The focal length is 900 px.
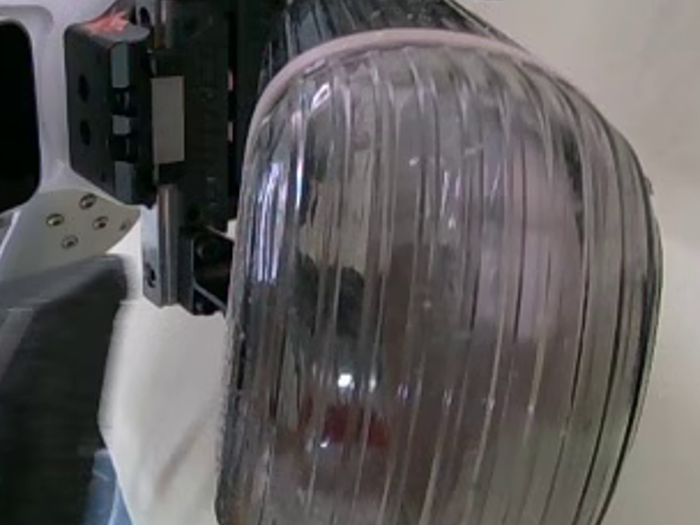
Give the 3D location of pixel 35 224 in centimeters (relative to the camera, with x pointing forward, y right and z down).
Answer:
(24.7, -8.8, -1.1)

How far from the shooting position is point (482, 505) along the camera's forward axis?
0.107m

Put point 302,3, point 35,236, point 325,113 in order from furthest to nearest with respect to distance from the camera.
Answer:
point 35,236 > point 302,3 > point 325,113

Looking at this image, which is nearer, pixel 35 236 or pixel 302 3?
pixel 302 3

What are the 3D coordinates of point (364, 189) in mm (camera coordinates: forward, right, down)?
(101, 2, -8)

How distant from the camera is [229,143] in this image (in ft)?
0.623

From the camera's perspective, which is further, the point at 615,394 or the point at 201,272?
the point at 201,272

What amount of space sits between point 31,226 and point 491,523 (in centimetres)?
18.0

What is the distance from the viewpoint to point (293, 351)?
0.105m

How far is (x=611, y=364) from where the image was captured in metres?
0.105

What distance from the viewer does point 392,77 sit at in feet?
0.352

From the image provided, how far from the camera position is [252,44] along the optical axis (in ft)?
0.612

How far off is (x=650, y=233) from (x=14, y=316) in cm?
7.3

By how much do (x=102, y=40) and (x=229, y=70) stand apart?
0.026 m

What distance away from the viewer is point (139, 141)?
0.599 feet

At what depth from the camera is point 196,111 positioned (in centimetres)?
18.5

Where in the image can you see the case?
(427, 348)

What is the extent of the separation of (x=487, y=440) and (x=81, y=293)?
48mm
